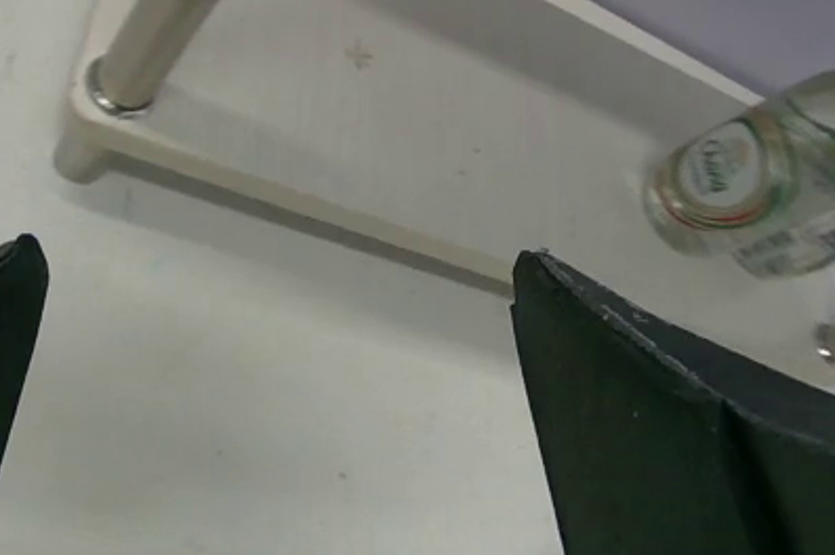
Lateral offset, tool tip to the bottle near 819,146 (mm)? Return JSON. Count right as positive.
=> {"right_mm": 250}
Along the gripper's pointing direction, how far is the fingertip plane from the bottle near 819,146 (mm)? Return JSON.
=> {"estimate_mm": 181}
